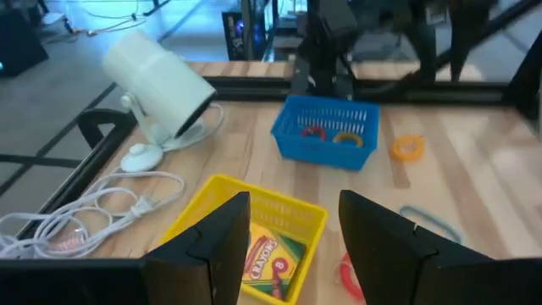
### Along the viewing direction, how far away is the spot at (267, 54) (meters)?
It's 2.29 meters away.

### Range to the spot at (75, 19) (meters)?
About 3.64 meters from the camera.

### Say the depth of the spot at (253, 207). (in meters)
0.35 meters or so.

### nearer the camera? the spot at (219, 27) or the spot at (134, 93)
The nearer one is the spot at (134, 93).

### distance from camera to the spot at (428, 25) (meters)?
0.31 meters, roughly.

